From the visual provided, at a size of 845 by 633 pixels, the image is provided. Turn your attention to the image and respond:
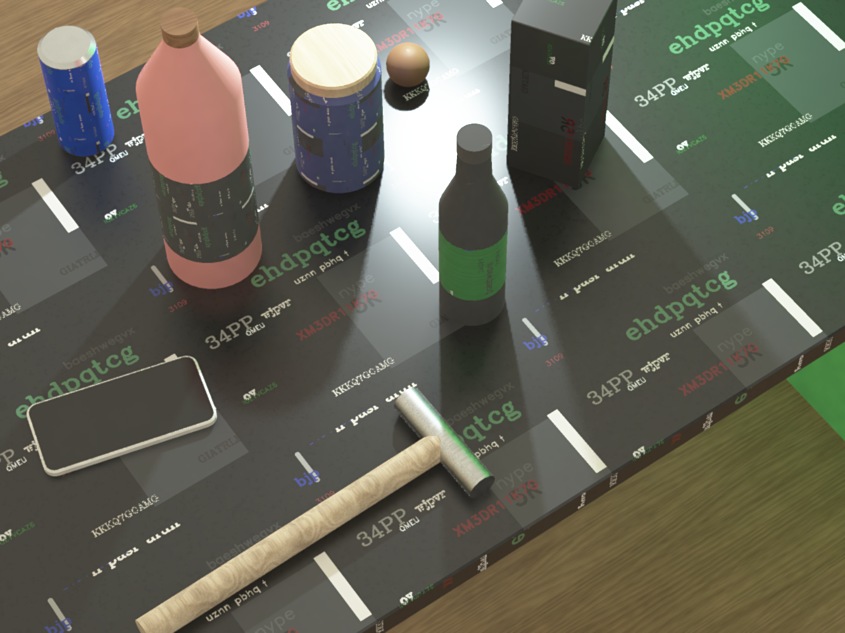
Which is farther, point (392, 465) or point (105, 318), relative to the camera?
point (105, 318)

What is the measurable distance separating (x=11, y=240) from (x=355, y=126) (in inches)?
13.41

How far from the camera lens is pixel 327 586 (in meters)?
1.755

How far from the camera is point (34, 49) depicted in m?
3.120

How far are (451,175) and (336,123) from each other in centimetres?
15.2

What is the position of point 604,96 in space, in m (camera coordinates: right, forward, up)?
(0.169, 1.957, 0.204)

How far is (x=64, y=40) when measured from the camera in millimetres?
1921

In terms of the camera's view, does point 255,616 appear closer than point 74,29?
Yes

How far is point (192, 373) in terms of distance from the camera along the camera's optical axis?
186.6 centimetres

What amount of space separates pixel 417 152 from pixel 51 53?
0.355 metres

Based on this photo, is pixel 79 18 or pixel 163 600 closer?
pixel 163 600

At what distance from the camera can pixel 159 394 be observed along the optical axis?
72.98 inches

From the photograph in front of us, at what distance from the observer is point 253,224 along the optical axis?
1894 mm

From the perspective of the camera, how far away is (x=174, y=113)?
1.731 meters

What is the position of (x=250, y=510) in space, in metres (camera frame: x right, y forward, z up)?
(-0.146, 1.796, -0.166)

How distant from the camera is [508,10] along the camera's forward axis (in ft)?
6.941

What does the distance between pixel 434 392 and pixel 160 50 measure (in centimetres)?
38.9
